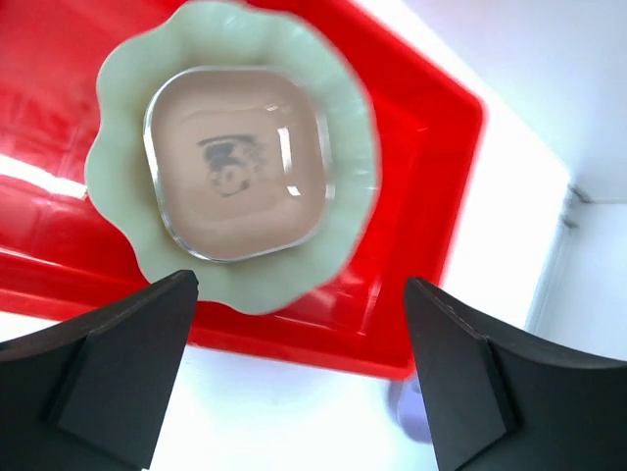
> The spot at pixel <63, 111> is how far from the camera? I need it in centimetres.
28.1
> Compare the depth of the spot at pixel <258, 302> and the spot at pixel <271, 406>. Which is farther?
spot at pixel <271, 406>
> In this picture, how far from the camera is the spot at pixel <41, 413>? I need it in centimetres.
6.7
